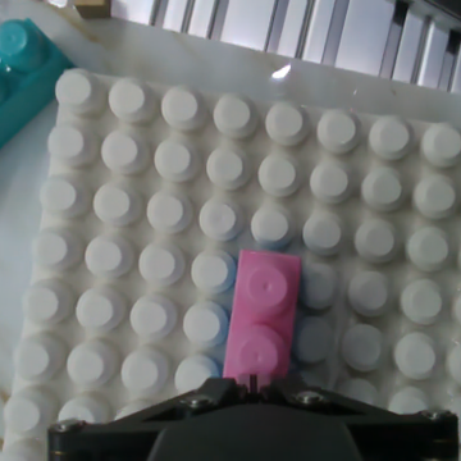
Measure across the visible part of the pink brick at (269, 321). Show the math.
Real span ≈ 3.1 cm
Endpoints: (231, 316), (293, 324)
Apparent span = √((293 − 231)² + (324 − 316)²) = 63 px
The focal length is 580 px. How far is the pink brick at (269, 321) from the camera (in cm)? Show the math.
Depth = focal length × real span / apparent span = 580 × 3.1 / 63 = 28.5 cm
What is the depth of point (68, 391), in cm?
34.3
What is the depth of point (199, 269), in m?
0.345
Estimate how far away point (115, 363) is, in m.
0.343
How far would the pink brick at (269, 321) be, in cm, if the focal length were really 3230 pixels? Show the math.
Depth = focal length × real span / apparent span = 3230 × 3.1 / 63 = 158.9 cm
